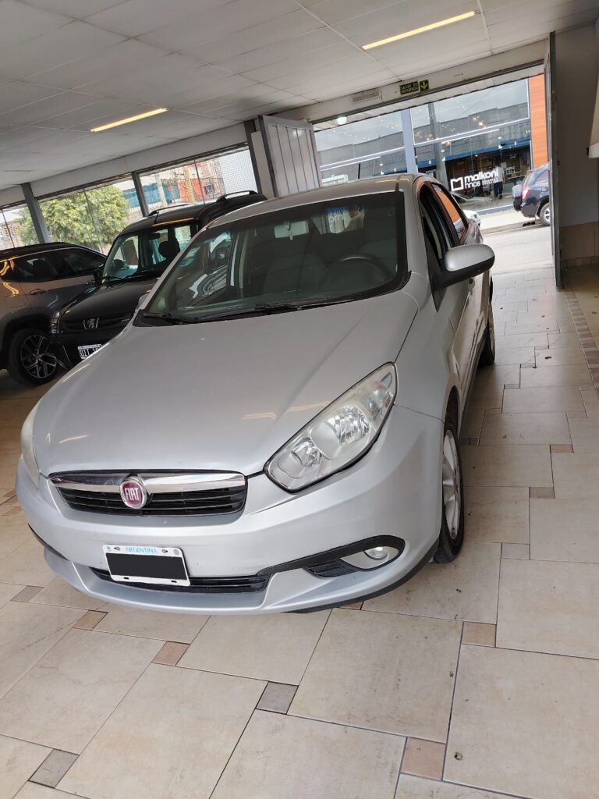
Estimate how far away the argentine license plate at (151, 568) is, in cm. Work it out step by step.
Opposite edges: (107, 564), (186, 567)
Real size ≈ 24.4 cm
Apparent size = sqrt((186 - 107)^2 + (567 - 564)^2) = 79 px
Focal length ≈ 550 px
Distance from the camera = focal length * real size / apparent size = 550 * 24.4 / 79 = 169.9 cm
